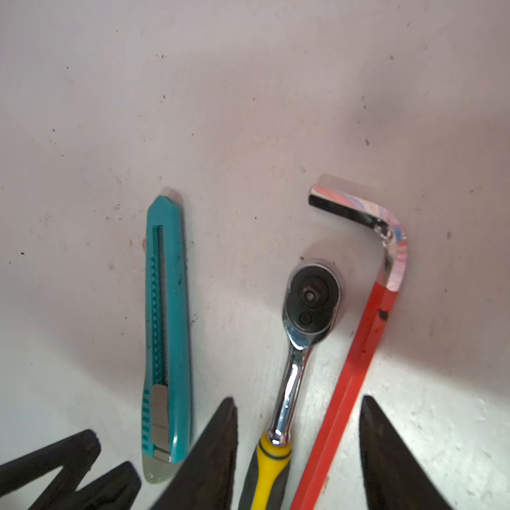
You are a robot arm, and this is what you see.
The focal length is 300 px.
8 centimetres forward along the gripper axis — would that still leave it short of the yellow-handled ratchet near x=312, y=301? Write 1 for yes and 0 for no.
0
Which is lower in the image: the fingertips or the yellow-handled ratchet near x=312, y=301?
the fingertips
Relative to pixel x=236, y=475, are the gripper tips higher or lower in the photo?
higher
